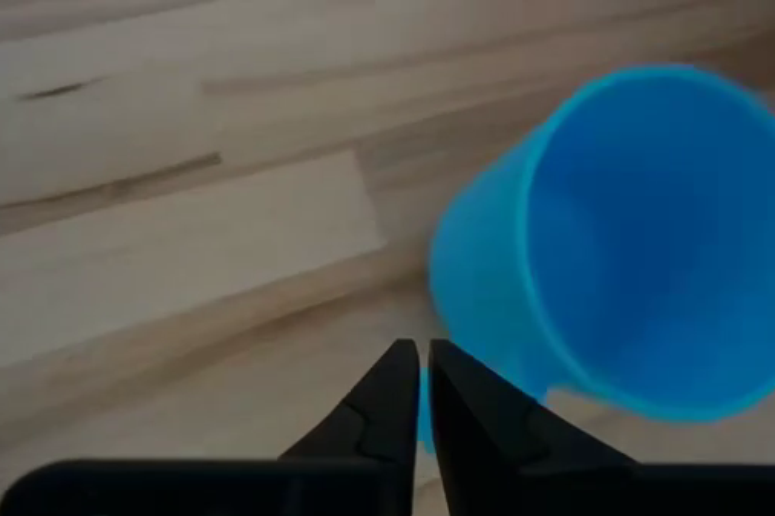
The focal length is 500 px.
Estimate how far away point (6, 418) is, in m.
0.173
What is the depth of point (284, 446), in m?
0.191
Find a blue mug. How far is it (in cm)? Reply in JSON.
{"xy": [631, 245], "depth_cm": 18.8}
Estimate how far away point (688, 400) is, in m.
0.128
